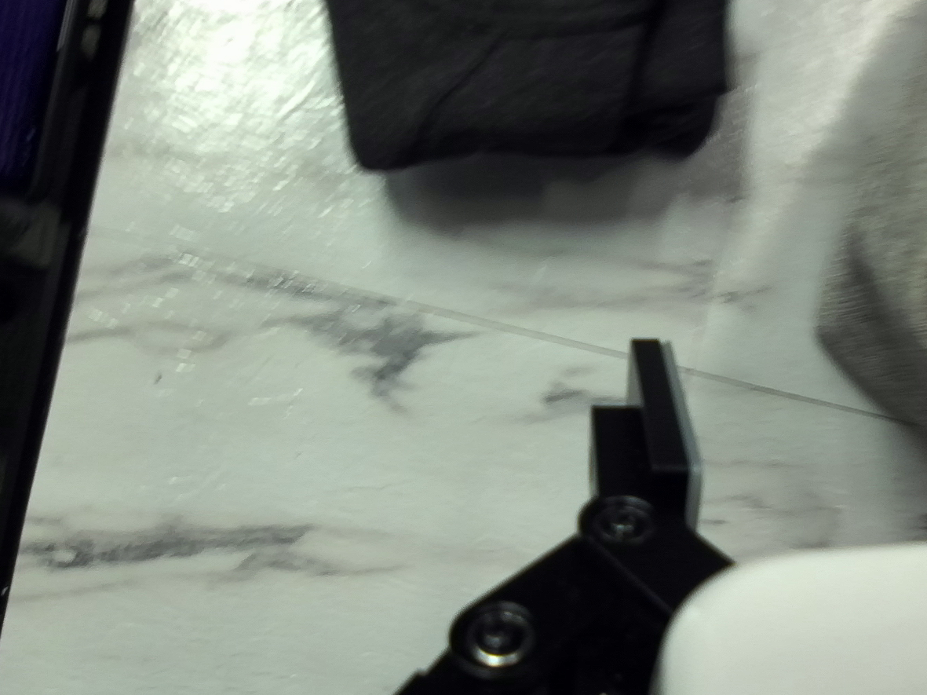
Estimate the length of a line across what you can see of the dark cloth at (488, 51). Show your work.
Actual span ~ 16.6 cm
Endpoints: (335, 51), (724, 51)
Span in pixels = 724 - 335 = 389 px
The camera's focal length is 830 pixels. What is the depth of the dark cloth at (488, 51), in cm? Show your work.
Distance = focal length * actual span / span in pixels = 830 * 16.6 / 389 = 35.4 cm
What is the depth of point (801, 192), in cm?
41.4
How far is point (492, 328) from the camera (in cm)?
41.2
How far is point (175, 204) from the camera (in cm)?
40.7
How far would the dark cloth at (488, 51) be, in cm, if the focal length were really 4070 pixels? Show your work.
Distance = focal length * actual span / span in pixels = 4070 * 16.6 / 389 = 173.7 cm
